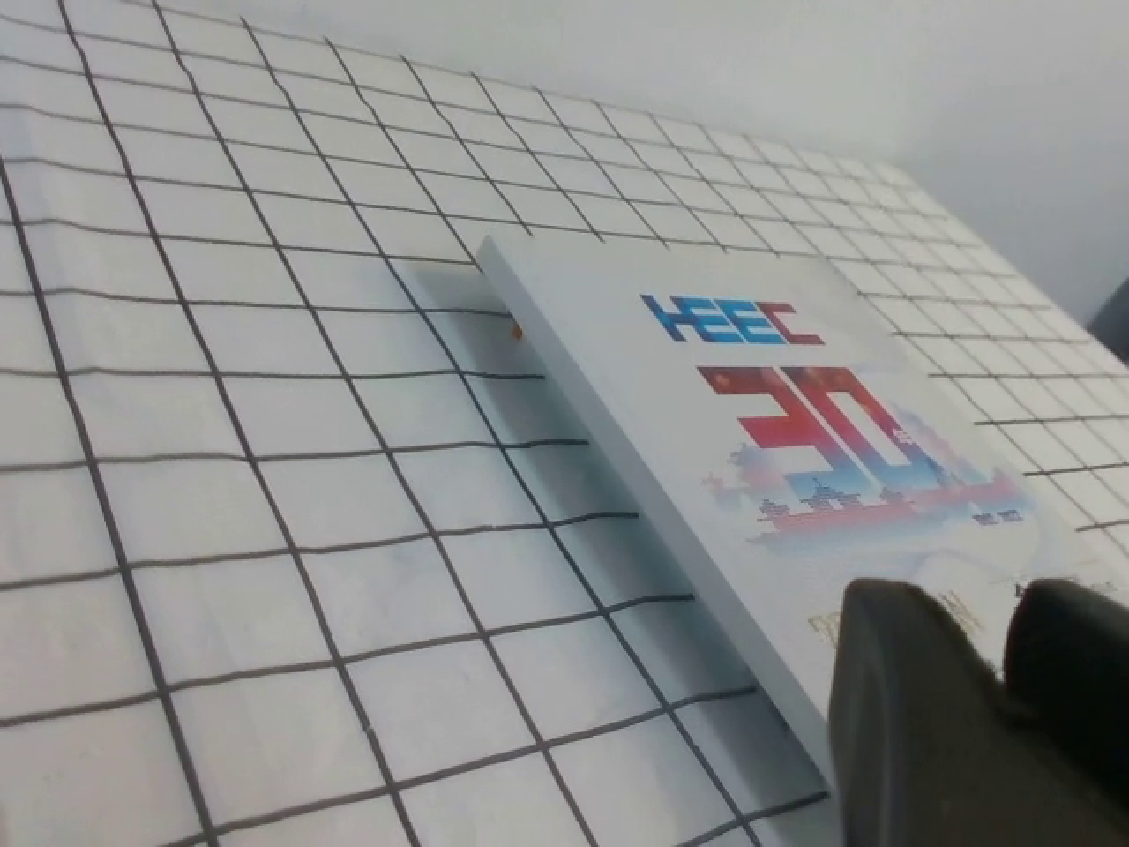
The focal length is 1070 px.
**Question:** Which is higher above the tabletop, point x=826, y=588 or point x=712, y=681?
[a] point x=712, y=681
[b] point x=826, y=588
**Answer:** b

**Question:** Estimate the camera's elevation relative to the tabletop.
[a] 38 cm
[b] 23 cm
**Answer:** b

